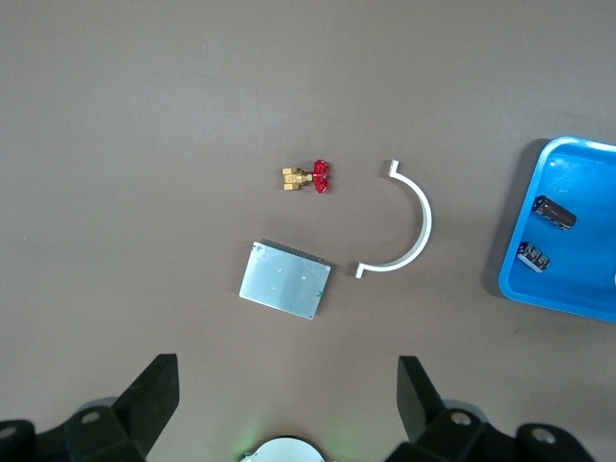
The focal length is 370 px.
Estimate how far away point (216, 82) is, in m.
0.587
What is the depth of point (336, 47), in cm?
56.7
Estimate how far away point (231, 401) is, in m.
0.701
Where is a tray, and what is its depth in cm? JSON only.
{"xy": [574, 175], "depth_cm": 58.3}
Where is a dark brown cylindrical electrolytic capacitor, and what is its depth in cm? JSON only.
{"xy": [544, 206], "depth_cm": 57.2}
